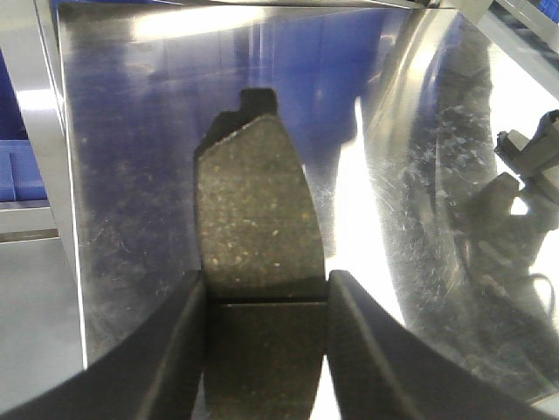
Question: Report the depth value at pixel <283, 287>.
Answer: 111mm

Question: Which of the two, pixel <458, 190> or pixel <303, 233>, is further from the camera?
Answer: pixel <458, 190>

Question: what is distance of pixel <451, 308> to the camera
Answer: 339mm

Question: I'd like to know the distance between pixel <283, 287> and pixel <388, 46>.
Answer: 556mm

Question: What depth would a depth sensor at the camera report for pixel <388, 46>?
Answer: 593mm

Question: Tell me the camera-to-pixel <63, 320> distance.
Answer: 1144mm

